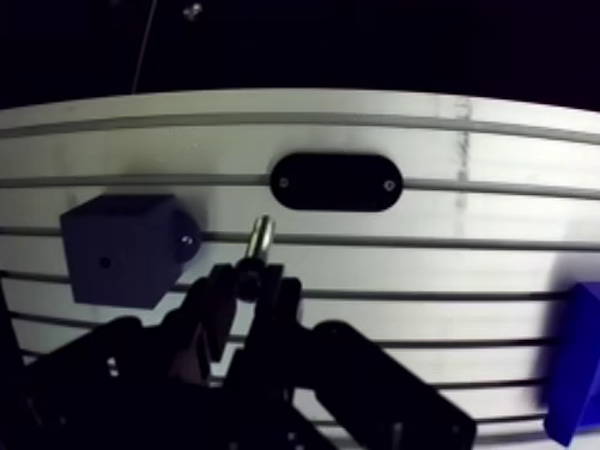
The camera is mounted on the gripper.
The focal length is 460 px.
- farther item, the point at (467, 390) vs the point at (592, 141): the point at (467, 390)
- distance camera to the point at (185, 174): 38.3 cm
- distance from the point at (597, 80) to the point at (185, 174): 109.7 cm
- range to the point at (583, 207): 35.1 cm
- camera range to the point at (597, 80): 96.8 cm
- true distance the point at (583, 207) to the point at (467, 390): 21.2 cm
